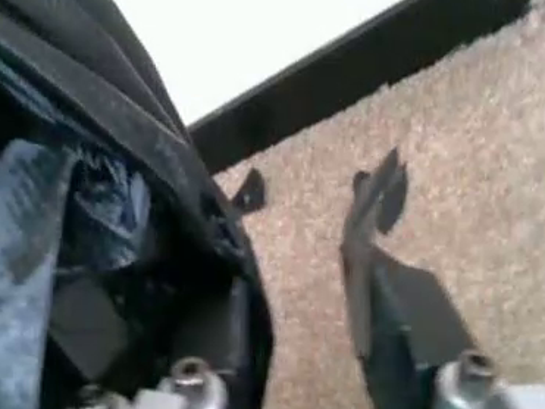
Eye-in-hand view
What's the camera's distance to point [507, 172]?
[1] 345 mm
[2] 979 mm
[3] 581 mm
1
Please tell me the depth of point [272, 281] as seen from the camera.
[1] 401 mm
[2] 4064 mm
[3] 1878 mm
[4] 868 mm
1
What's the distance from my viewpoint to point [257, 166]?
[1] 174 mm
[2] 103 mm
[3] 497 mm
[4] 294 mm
3
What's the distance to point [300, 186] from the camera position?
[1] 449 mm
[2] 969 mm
1
